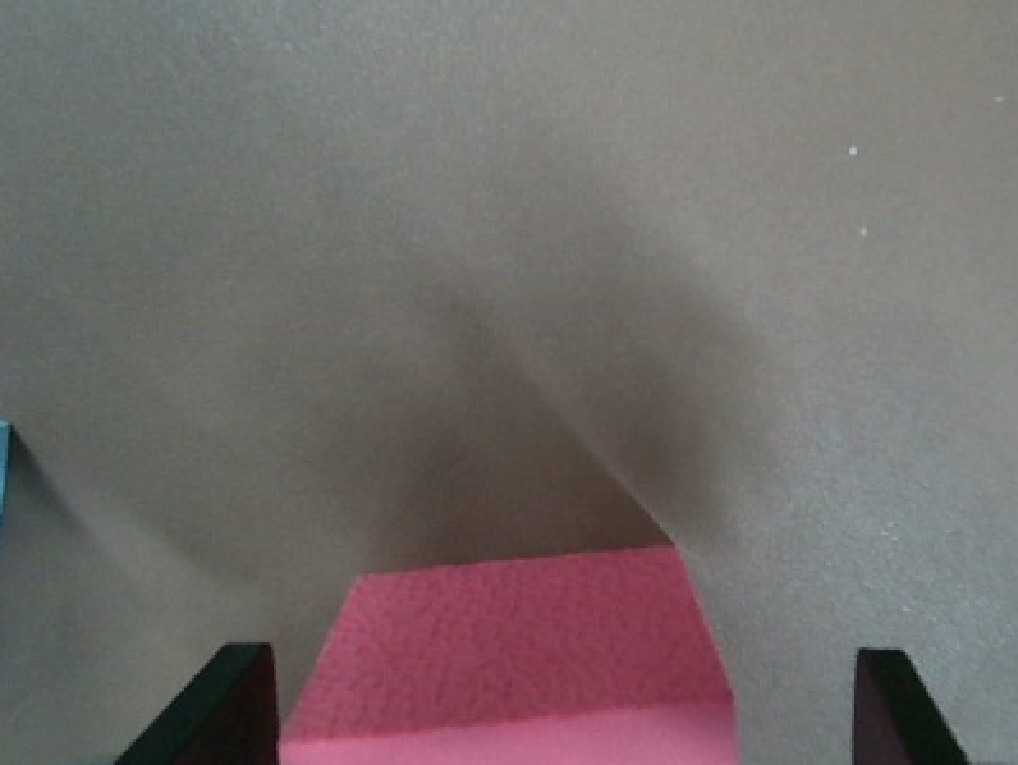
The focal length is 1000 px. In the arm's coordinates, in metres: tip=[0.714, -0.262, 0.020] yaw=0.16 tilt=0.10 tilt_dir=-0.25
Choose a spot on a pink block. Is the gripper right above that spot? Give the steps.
Pink block: at (512, 753)
Going straight down, the gripper lands at: (564, 705)
Gap right in the image ≈ -0.007 m
Gap up in the image ≈ 0.011 m, after correcting for the viewing angle (in raw pixels, the point is below the landing spot)
Image right, in the arm's axes = (cos(yaw), sin(yaw)) = (cos(0.16), sin(0.16)) = (0.987, 0.159)
Image up, in the arm's axes = (-sin(yaw), cos(yaw)) = (-0.159, 0.987)
Move = gap right × image right + gap up × image up = -0.007 × (0.987, 0.159) + 0.011 × (-0.159, 0.987) = (-0.009, 0.010) m
Target = tip + move = (0.714, -0.262) + (-0.009, 0.010) = (0.705, -0.252) m
Length of the move = √((-0.009)² + 0.010²) = 0.013 m
Lined up (within 0.02 m)? 0.013 < 0.02, so yes
